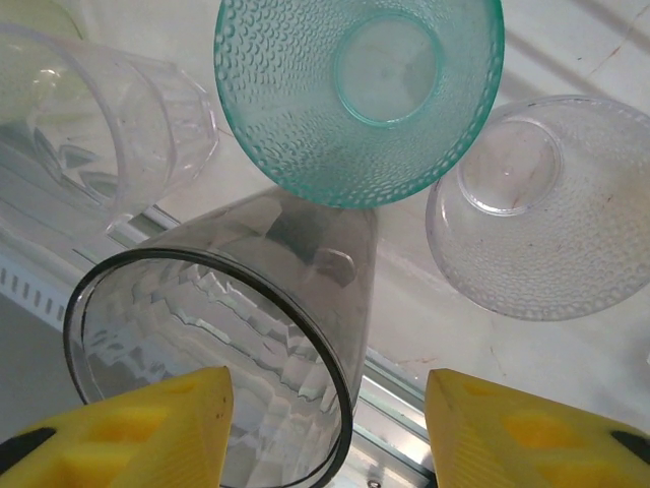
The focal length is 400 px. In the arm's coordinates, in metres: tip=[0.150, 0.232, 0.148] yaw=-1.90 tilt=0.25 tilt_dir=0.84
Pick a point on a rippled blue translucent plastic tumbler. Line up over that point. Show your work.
Rippled blue translucent plastic tumbler: pixel (355, 99)
Going straight down, the gripper lands at: (386, 217)
Gap right in the picture ≈ -0.018 m
Gap up in the picture ≈ 0.061 m
Picture right, in the arm's axes = (cos(yaw), sin(yaw)) = (cos(-1.90), sin(-1.90)) = (-0.323, -0.946)
Picture up, in the arm's axes = (-sin(yaw), cos(yaw)) = (0.946, -0.323)
Move = gap right × picture right + gap up × picture up = -0.018 × (-0.323, -0.946) + 0.061 × (0.946, -0.323) = (0.064, -0.003) m
Goal = tip + move = (0.150, 0.232) + (0.064, -0.003) = (0.214, 0.229) m
Distance to move = √(0.064² + (-0.003)²) = 0.064 m
Lined up before the move (within 0.02 m)? 0.064 ≥ 0.02, so no
